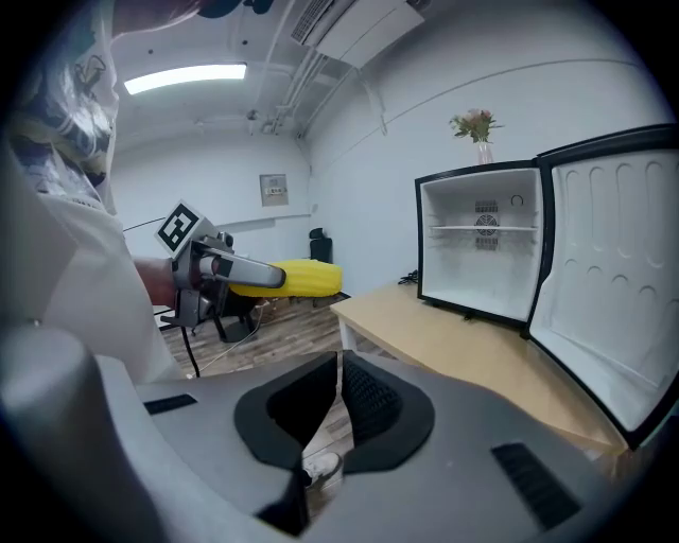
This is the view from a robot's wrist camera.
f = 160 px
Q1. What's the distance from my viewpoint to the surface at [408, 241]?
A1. 1.39 metres

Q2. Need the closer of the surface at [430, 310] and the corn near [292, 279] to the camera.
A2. the corn near [292, 279]

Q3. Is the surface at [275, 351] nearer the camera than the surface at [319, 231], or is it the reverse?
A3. the surface at [275, 351]

